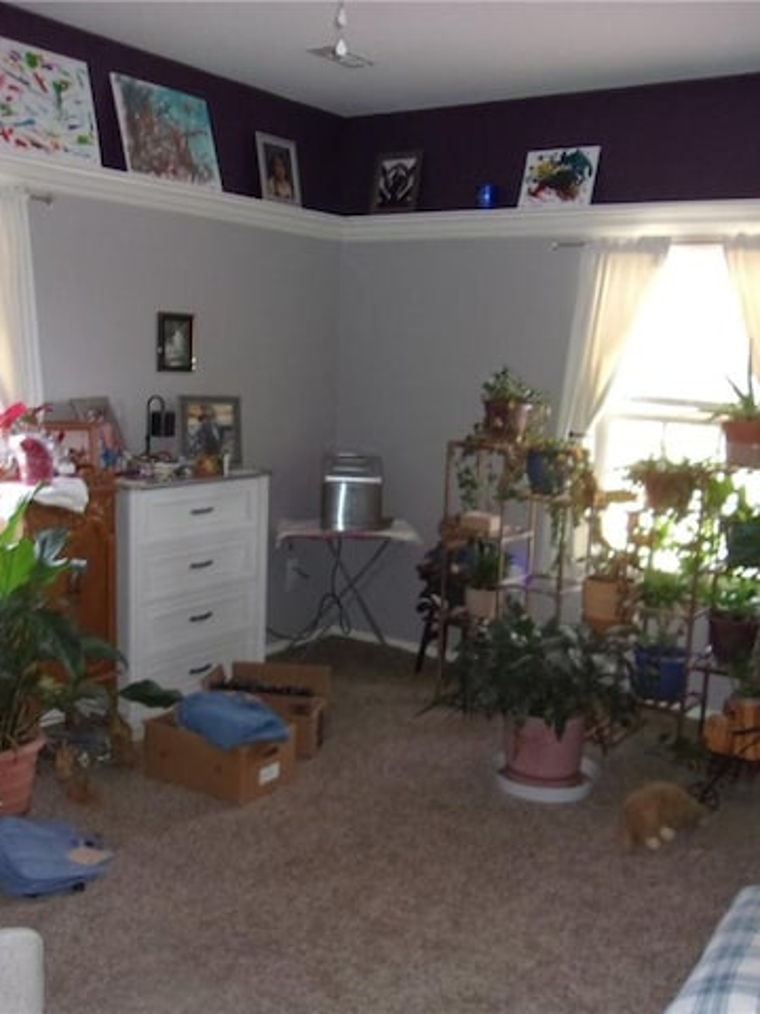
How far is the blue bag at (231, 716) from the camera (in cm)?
342.3
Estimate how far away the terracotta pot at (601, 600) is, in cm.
411.3
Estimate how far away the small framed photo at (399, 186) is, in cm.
504.5
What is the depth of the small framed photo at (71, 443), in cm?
380.7
